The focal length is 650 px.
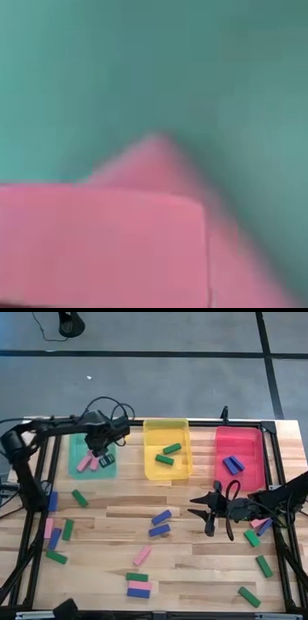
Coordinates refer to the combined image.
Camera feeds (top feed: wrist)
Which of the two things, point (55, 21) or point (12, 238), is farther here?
point (55, 21)

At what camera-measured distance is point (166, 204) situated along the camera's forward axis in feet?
0.261

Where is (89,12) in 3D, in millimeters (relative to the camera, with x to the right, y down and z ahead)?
(-14, -30, 141)

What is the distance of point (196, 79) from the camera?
143mm

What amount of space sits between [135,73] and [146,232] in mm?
72

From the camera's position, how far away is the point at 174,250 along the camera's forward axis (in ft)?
0.254

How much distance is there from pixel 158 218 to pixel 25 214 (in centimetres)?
1.6

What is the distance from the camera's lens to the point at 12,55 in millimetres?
147

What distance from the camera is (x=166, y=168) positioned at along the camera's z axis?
152 millimetres

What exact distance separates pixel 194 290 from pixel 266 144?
0.245ft

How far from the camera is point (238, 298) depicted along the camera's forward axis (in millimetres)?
149

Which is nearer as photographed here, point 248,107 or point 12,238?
point 12,238

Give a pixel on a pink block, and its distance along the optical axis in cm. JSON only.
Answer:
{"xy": [93, 280], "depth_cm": 7.4}

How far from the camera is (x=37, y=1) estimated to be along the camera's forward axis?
0.141 metres

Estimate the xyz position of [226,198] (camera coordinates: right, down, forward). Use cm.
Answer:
(1.5, 1.0, 15.2)

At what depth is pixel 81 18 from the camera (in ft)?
0.465

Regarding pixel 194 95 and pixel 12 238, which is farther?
pixel 194 95
